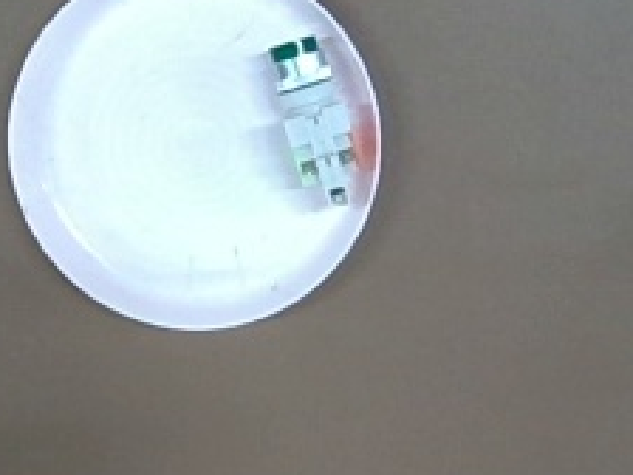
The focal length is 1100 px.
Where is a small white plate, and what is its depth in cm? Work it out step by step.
Position in the image: (162, 196)
Edges: (9, 142), (380, 142)
Apparent size = 380 - 9 = 371 px
Physical size: about 18.5 cm
Distance = focal length * physical size / apparent size = 1100 * 18.5 / 371 = 54.9 cm
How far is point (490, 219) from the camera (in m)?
0.559
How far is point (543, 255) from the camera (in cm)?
56.2
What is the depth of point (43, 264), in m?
0.572
